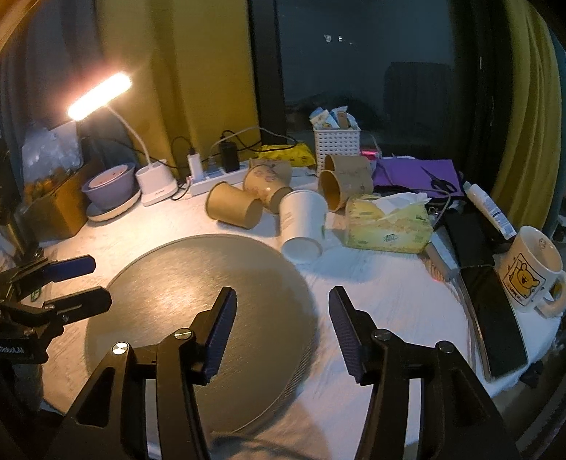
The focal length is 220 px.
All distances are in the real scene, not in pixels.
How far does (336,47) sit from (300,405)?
73.3 cm

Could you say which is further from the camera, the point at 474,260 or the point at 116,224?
the point at 116,224

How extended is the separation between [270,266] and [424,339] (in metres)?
0.211

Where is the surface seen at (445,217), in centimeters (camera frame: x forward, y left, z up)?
(29.2, -26.2, 2.1)

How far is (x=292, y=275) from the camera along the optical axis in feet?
0.910

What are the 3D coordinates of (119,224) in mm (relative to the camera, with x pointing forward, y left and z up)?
(416, 374, 13)

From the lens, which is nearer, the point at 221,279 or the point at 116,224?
the point at 221,279

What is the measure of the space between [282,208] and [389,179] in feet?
0.816

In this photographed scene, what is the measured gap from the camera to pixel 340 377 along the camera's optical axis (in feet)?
0.559

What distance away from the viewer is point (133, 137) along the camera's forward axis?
1.460 feet

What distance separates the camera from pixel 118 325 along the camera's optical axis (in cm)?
21.7

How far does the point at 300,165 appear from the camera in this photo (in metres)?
0.509

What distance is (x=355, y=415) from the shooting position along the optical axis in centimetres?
13.8

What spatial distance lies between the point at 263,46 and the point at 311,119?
240 mm

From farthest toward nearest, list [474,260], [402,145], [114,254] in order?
[402,145] > [114,254] > [474,260]

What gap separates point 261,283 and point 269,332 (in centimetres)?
6.9

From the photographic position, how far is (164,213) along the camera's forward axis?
17.29 inches

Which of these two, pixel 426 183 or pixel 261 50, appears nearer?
pixel 426 183

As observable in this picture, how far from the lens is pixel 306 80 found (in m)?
0.501

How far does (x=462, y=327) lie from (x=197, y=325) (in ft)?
0.884

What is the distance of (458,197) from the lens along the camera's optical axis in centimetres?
32.5

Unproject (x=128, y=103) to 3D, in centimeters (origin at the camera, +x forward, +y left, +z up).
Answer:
(37.4, 36.5, 30.1)

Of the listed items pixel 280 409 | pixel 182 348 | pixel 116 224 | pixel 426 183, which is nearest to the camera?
pixel 182 348
